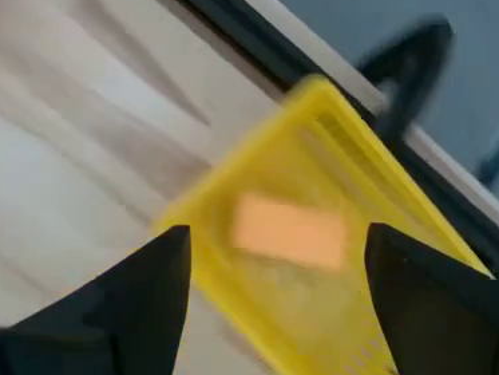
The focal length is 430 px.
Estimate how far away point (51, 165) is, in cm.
23.8
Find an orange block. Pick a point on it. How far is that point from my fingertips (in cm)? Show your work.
Where the fingertips would meet: pixel (281, 245), depth ≈ 10.9 cm
Orange block: pixel (288, 232), depth ≈ 22.9 cm
Ahead = object depth - fingertip depth = 22.9 - 10.9 = 12.0 cm
Right of the fingertips ≈ 1.5 cm
Down from the fingertips ≈ 1.4 cm
Distance = sqrt(ahead^2 + right^2 + down^2) = sqrt(12.0^2 + 1.5^2 + 1.4^2) = 12.2 cm
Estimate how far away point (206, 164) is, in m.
0.256
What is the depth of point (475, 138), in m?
1.300
